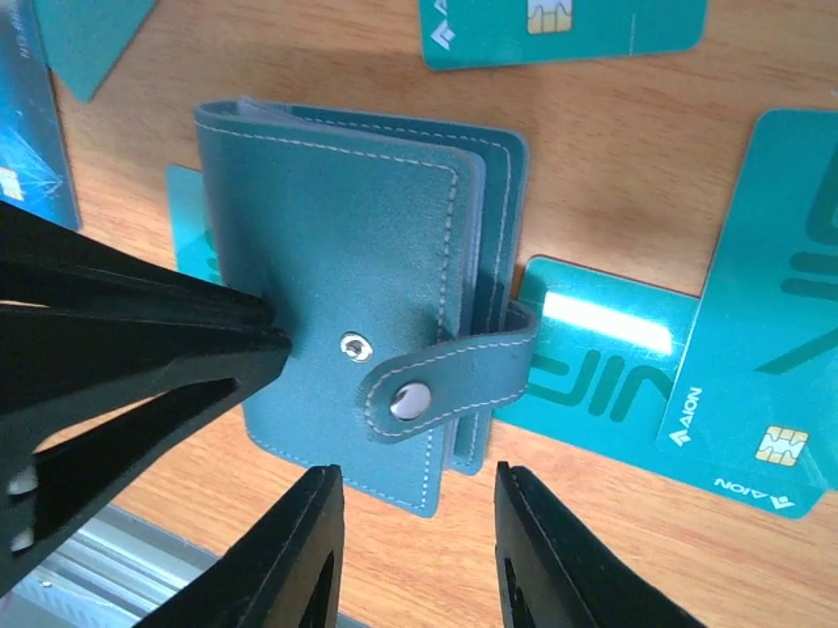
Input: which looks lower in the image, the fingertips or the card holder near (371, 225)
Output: the fingertips
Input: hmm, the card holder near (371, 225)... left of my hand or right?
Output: left
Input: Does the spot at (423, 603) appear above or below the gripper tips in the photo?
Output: below
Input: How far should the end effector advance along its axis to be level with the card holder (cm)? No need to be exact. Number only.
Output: 4
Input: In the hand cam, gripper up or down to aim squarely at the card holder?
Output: up
